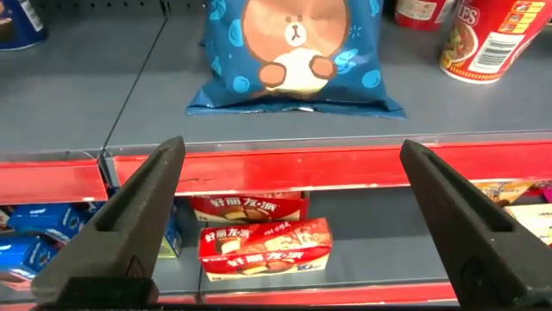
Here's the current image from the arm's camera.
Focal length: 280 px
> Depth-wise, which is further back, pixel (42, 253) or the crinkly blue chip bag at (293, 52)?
pixel (42, 253)
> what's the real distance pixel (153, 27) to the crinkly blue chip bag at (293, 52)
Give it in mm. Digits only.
278
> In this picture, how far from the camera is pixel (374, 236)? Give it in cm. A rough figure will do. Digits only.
63
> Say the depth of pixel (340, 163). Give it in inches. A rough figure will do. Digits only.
10
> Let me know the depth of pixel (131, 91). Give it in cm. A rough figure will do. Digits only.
31
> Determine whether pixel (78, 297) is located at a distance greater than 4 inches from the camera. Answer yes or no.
no
